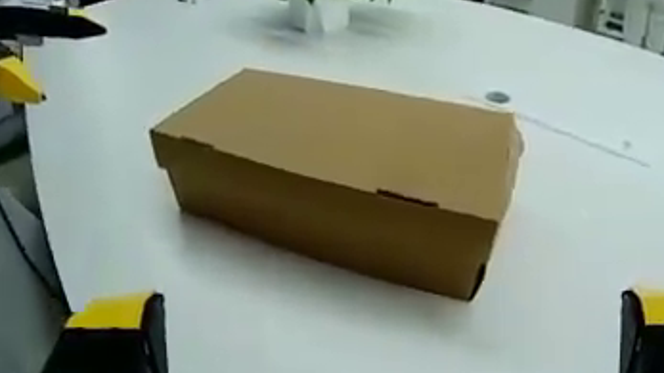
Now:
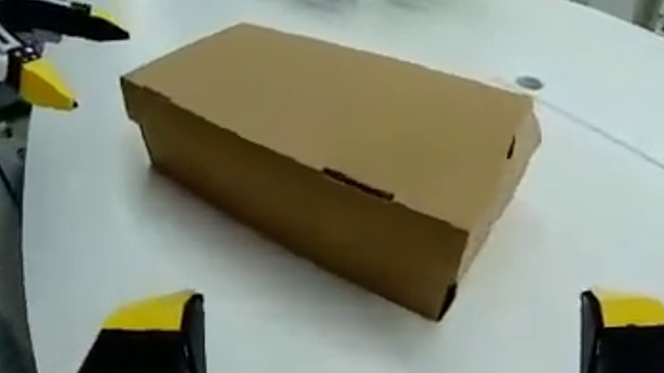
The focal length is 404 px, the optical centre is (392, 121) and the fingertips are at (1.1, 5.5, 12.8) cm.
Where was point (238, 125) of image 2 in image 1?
[281, 163]
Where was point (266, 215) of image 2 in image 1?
[299, 235]
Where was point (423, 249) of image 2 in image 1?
[455, 242]
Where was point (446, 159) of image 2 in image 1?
[464, 173]
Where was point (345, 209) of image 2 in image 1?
[379, 220]
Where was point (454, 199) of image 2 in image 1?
[476, 201]
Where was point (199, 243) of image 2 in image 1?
[242, 270]
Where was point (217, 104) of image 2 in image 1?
[254, 146]
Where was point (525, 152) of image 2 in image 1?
[515, 159]
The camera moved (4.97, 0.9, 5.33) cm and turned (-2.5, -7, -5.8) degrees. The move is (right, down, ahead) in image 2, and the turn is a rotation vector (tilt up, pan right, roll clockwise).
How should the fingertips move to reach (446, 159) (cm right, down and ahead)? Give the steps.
Match in image 1: (464, 173)
Lens distortion: small
Corrected for the turn = (464, 173) rotated by (2.5, 7, 5.8) degrees = (511, 166)
Shift in x = 511 - 446 = 65 px
Pixels from centre = 511 - 392 = 119 px
Depth = (focal length * move right - pixels from centre * move ahead) / shift = (404 * 4.97 - 119 * 5.33) / 65 = (2007.88 - 634.27) / 65 = 1373.61 / 65 = 21.1 cm
Right of the camera = (x - centre x) * depth / focal length = (446 - 392) * 21.1 / 404 = 2.8 cm
Down from the camera = (y - centre y) * depth / focal length = (159 - 121) * 21.1 / 404 = 2.0 cm
From the fingertips = (right, down, depth) - fingertips = (2.8, 2.0, 21.1) - (1.1, 5.5, 12.8) = (1.7, -3.5, 8.3) cm
Between the fingers? no
